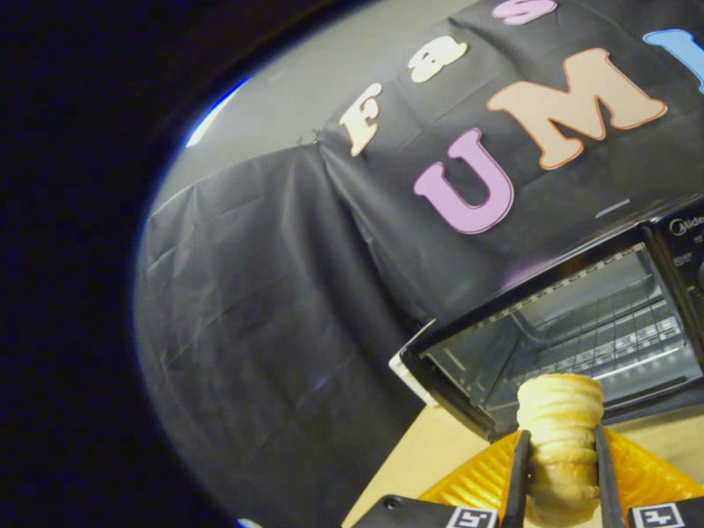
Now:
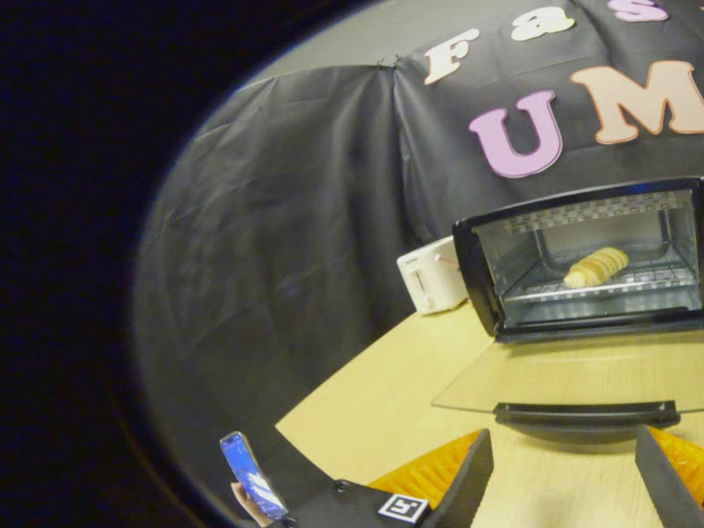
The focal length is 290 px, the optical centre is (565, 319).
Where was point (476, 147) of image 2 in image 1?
[430, 210]
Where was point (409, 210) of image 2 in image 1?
[393, 292]
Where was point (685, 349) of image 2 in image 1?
[696, 427]
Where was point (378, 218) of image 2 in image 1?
[366, 307]
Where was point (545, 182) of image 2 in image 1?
[511, 228]
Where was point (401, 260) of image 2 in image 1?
[395, 357]
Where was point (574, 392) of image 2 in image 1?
hidden
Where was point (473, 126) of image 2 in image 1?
[418, 188]
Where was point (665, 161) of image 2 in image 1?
[625, 166]
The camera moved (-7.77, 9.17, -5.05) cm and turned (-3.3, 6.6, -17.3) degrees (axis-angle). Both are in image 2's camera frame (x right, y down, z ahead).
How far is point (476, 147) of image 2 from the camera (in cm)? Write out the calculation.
Match in image 1: (430, 210)
Lens distortion: too large to triangulate
Depth by eye ≈ 73.3 cm
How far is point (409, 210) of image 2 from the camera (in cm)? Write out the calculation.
Match in image 1: (393, 292)
Lens distortion: too large to triangulate
Depth by eye ≈ 88.0 cm
